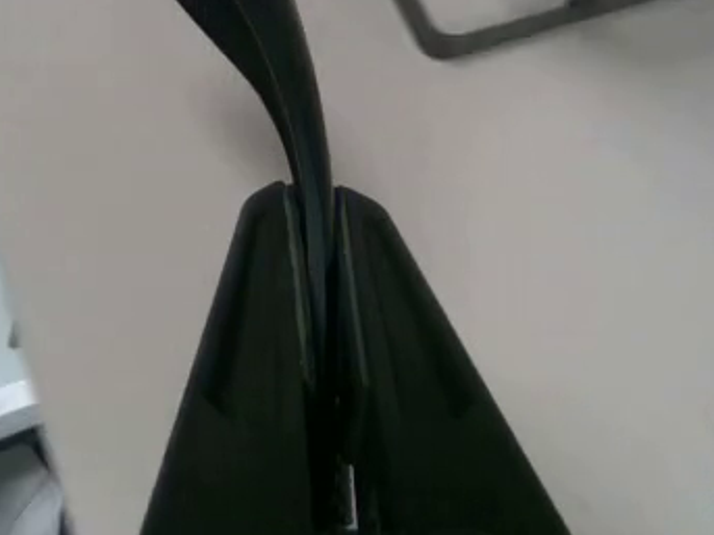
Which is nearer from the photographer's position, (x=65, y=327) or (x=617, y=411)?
(x=65, y=327)

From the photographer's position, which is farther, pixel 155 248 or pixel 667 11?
pixel 667 11

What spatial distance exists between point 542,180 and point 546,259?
29mm

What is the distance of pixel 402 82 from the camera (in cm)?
23.7

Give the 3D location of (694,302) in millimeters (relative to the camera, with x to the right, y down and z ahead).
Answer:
(114, 12, 250)

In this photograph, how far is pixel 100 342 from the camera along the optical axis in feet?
0.610

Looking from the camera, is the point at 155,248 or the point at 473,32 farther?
the point at 473,32

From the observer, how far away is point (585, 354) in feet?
0.760

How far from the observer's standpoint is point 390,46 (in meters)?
0.239

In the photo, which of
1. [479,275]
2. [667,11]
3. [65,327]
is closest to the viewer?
[65,327]

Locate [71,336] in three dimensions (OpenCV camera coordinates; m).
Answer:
(-0.081, 0.020, 0.184)

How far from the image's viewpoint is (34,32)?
0.664ft

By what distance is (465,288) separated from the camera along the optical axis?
0.225 meters

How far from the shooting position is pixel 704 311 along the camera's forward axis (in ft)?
0.820

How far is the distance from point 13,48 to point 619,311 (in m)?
0.216

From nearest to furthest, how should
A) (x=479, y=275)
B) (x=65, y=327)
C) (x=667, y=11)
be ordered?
(x=65, y=327) < (x=479, y=275) < (x=667, y=11)

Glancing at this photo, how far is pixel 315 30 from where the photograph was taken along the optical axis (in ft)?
0.772

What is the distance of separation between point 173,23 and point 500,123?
119mm

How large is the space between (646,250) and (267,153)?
0.446 ft

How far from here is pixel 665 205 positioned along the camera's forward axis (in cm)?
25.7

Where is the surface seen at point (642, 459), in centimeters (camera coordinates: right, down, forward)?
(8.8, 5.9, 22.9)

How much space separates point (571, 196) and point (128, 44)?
0.525 feet
